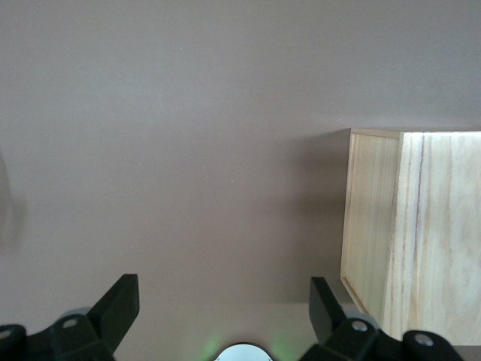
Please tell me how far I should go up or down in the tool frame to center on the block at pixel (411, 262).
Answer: Down 0.083 m.
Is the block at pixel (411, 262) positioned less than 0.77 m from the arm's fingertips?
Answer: Yes.
